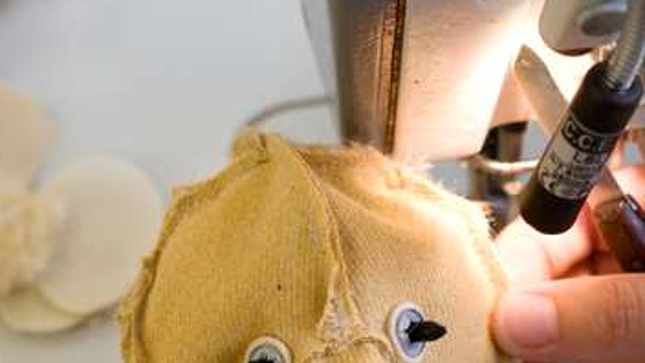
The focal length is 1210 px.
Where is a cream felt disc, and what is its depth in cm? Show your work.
Pixel: (99, 233)
Edges: (76, 312), (121, 162)
Size in the image = √((121 − 76)² + (312 − 162)²) = 157 px
Actual size ≈ 5.3 cm
Distance = focal length × actual size / size in the image = 1210 × 5.3 / 157 = 40.8 cm
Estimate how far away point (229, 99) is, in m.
0.46
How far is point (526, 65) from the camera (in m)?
0.29
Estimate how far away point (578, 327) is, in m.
0.33
